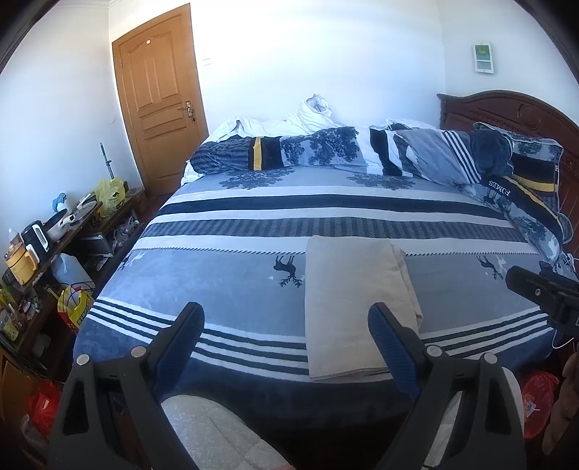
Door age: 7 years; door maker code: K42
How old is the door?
7 years
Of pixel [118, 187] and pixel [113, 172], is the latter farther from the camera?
Yes.
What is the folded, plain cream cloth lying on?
The bed
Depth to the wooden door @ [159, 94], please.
Approximately 1600 millimetres.
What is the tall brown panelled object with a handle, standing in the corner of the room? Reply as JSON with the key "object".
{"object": "door"}
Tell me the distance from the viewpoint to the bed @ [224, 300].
481 millimetres or so.
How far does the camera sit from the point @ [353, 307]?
406 millimetres or so.
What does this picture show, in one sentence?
A bedroom with a striped blue and white bed, a folded cream cloth lying on it, a door in the corner and a cluttered shelf along the left wall, with dark gripper parts in the foreground.
